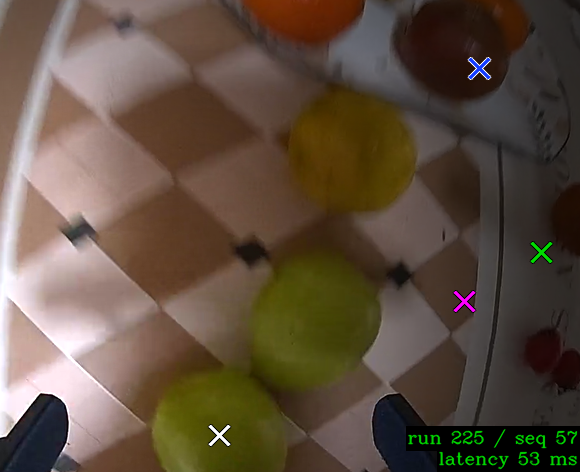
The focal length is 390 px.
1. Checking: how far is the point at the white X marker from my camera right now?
123 mm
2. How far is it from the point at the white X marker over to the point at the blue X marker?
213 mm
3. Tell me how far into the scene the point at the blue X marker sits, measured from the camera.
174 mm
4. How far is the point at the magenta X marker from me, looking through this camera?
213 mm
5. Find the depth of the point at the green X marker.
242 mm
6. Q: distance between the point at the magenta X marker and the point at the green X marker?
94 mm
